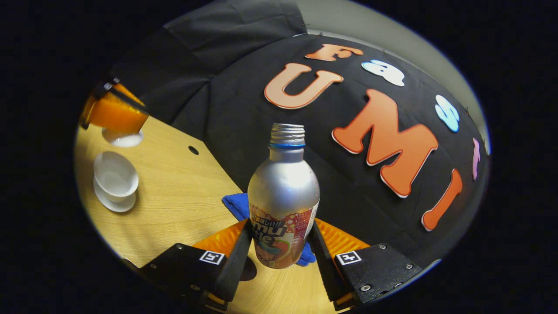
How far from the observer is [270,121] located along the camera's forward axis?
490 millimetres

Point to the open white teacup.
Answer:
[116,174]

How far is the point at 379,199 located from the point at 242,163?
1.616 ft

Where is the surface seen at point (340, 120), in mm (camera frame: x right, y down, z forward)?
(192, -147, 405)

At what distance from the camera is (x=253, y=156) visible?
0.501 metres

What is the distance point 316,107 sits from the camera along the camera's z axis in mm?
436

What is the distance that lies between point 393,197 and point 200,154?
0.730m

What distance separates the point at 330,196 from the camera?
1.298 feet

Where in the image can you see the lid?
[122,138]

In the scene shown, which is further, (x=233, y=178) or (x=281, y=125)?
(x=233, y=178)

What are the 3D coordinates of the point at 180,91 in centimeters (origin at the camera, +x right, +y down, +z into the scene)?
(-55.4, -43.4, 54.4)

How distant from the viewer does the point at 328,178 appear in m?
0.405

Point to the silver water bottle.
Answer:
(283, 196)

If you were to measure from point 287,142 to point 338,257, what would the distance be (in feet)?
0.316

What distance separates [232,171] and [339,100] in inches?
19.77

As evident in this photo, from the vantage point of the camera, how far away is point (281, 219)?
0.093 meters

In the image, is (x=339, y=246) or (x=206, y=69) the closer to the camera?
(x=339, y=246)

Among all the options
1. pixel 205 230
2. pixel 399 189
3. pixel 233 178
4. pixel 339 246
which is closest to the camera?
pixel 339 246

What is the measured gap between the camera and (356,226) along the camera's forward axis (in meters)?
0.350

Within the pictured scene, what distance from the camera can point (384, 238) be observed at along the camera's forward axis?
29.3cm
